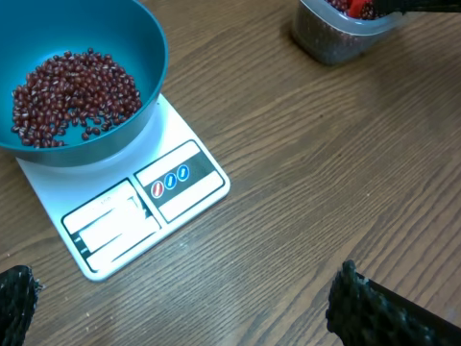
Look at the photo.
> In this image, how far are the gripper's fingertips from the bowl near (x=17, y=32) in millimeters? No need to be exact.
288
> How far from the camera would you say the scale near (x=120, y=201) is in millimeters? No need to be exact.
274
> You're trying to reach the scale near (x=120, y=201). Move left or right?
left
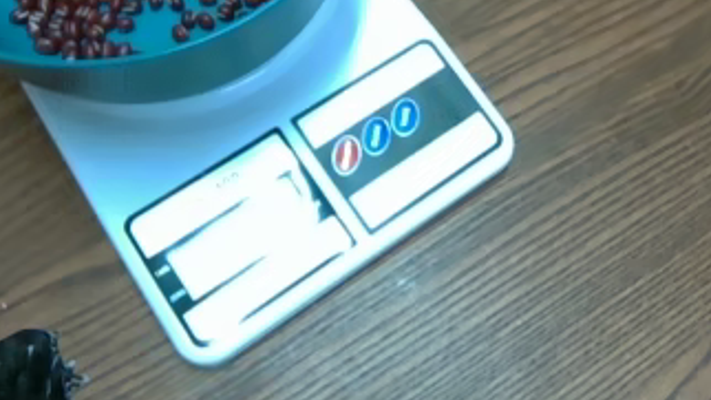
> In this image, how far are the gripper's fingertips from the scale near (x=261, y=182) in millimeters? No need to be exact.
189
